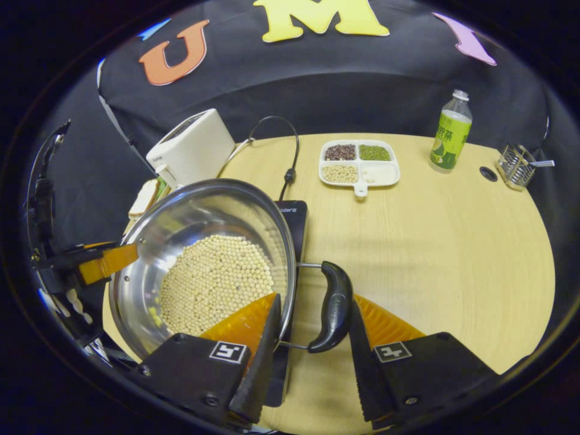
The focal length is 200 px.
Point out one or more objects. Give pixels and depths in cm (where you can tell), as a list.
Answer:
- pot [205,217]: 25.2 cm
- cooktop [295,217]: 26.6 cm
- green bottle [451,133]: 23.0 cm
- wire holder [516,166]

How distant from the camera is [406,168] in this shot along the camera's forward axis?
13.54 inches

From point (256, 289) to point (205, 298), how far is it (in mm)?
70

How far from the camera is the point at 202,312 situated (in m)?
0.19

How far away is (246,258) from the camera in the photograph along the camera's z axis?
231 mm

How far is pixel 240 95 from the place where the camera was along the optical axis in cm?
47.4

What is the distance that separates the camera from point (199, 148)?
37.4 cm

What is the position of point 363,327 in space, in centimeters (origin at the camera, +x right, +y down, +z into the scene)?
(4.0, 7.1, 8.8)

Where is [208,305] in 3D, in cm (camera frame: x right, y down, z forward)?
(-10.1, 11.8, 19.8)

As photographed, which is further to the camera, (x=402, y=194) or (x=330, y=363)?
(x=402, y=194)

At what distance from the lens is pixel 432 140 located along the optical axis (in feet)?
1.26

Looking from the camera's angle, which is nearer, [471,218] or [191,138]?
[471,218]

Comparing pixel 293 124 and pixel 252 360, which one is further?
pixel 293 124

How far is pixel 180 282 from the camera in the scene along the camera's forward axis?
225mm

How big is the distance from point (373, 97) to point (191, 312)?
683 millimetres

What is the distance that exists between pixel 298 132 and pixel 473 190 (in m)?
0.54

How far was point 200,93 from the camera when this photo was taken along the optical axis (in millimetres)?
459

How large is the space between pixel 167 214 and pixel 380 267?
318 mm
